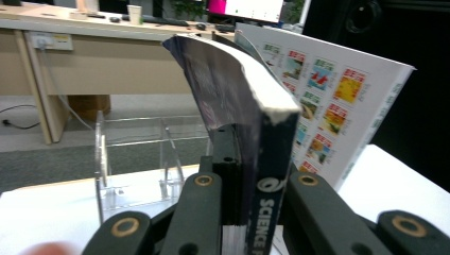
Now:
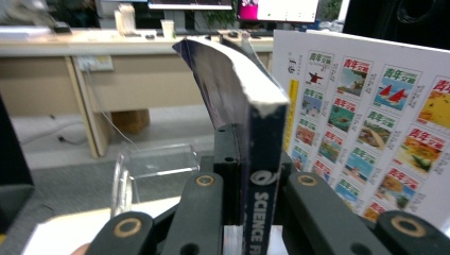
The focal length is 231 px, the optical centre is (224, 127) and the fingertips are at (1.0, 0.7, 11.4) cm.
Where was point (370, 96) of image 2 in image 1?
[305, 79]
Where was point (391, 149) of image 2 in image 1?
[317, 119]
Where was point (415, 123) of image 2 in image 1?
[332, 100]
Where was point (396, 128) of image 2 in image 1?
[321, 103]
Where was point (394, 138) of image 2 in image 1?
[319, 111]
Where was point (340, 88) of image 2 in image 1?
[285, 73]
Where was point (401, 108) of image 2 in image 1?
[324, 89]
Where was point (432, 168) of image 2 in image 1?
[340, 131]
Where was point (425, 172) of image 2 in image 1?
[336, 134]
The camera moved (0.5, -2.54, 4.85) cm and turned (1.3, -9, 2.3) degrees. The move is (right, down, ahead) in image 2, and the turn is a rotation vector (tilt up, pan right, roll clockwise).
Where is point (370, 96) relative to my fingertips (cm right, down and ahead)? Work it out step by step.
In image 1: (305, 79)
Lens distortion: small
Without the rotation = (305, 79) rotated by (-1.3, 9, -2.3) degrees = (346, 77)
Shift in x = 346 − 370 = -24 px
Pixels from centre = 346 − 224 = 122 px
Depth = (focal length × move right − pixels from centre × move ahead) ÷ shift = (231 × 0.5 − 122 × 4.85) ÷ (-24) = (115.5 − 591.7) ÷ (-24) = -476.2 ÷ (-24) = 19.8 cm
Right of the camera ≈ 12.7 cm
Down from the camera ≈ -2.8 cm
Offset = (right, down, depth) − fingertips = (12.7, -2.8, 19.8) − (1.0, 0.7, 11.4) = (11.7, -3.5, 8.4) cm
Between the fingers? no
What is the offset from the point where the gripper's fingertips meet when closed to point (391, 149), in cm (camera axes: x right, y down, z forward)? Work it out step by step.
In image 1: (317, 119)
Lens distortion: small
Without the rotation = (317, 119) rotated by (-1.3, 9, -2.3) degrees = (362, 119)
Shift in y = 119 − 149 = -30 px
Pixels from centre = 119 − 127 = -8 px
Depth = (focal length × move down − pixels from centre × move ahead) ÷ shift = (231 × (-2.54) − (-8) × 4.85) ÷ (-30) = (-586.74 − (-38.8)) ÷ (-30) = -547.94 ÷ (-30) = 18.3 cm
Right of the camera ≈ 13.4 cm
Down from the camera ≈ 1.7 cm
Offset = (right, down, depth) − fingertips = (13.4, 1.7, 18.3) − (1.0, 0.7, 11.4) = (12.4, 1.0, 6.9) cm
Between the fingers? no
